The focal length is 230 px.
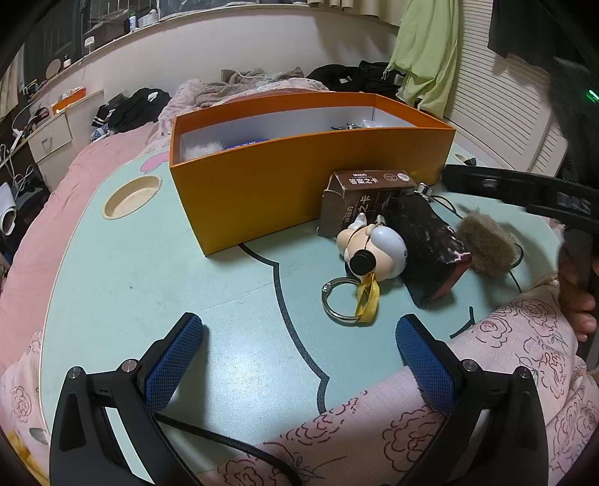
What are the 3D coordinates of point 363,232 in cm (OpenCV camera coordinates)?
(3.6, -1.0, 12.3)

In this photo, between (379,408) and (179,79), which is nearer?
(379,408)

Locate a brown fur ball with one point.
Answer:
(485,241)

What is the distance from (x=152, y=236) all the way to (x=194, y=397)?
0.13 metres

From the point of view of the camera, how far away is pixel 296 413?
3.53 inches

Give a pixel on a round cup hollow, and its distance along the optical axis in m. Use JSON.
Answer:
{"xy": [133, 196], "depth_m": 0.212}

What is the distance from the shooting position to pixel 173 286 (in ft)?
0.44

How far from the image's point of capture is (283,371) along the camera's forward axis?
104 millimetres

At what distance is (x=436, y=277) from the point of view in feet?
0.35

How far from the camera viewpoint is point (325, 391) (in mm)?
97

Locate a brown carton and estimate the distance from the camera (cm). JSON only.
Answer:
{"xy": [359, 202], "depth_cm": 13.7}

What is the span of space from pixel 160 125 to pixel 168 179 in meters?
0.67

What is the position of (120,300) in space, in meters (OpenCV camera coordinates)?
(-0.124, 0.035, 0.124)

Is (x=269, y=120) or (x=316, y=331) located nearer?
(x=316, y=331)

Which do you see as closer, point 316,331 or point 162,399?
point 162,399

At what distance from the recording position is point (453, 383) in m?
0.06

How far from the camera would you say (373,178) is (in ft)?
0.45

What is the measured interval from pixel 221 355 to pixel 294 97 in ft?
0.77

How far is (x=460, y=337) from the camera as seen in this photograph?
3.81 inches

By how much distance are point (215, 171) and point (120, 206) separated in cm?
18.5

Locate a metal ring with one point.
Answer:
(339, 301)

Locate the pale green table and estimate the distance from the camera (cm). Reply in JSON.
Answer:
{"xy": [169, 292], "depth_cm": 13.2}

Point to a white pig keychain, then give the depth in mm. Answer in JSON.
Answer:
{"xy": [374, 251], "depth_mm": 116}
